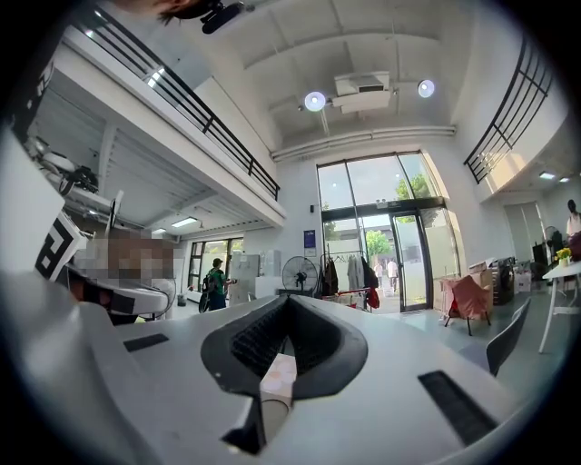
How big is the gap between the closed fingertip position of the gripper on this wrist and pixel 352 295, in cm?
211.5

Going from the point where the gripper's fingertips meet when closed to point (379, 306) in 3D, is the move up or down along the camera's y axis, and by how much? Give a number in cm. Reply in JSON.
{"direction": "down", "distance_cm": 161.4}

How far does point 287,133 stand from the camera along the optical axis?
457.6 centimetres

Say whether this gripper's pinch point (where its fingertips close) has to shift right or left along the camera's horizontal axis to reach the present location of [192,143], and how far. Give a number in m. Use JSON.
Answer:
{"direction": "left", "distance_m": 1.365}

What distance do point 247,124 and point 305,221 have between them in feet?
10.667

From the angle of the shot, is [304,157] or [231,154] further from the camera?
[304,157]

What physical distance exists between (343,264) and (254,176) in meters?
3.197

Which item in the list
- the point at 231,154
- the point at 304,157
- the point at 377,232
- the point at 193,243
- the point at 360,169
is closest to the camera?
the point at 231,154

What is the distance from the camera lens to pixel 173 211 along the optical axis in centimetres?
310.1

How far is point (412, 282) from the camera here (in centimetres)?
262.0

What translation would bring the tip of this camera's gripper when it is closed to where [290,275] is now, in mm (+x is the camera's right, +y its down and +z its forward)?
(9, 1119, 3391)

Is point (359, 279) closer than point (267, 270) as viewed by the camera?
Yes

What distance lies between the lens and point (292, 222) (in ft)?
13.068

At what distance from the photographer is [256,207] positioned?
292.3 centimetres

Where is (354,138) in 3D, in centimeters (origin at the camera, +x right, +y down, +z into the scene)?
(196.8, -286.4, 355.7)

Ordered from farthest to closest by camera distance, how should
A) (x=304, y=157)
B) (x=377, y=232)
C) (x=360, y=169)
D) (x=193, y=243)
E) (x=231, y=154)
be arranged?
(x=193, y=243) > (x=304, y=157) > (x=360, y=169) > (x=377, y=232) > (x=231, y=154)

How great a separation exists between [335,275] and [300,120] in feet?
16.644

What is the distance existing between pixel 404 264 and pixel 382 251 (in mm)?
670

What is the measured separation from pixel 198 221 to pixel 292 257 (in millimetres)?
2823

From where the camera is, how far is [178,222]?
3.276m

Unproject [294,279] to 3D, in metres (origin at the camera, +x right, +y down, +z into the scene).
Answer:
(0.095, 1.246, 3.423)

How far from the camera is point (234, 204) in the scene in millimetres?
3274

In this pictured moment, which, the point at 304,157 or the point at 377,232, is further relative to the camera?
the point at 304,157

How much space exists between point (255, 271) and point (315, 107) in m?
4.684

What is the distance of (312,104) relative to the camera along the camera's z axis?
9.295 ft

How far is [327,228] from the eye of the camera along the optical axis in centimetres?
377.8

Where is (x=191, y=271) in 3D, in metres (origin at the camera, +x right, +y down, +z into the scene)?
(-4.646, 1.871, 5.443)
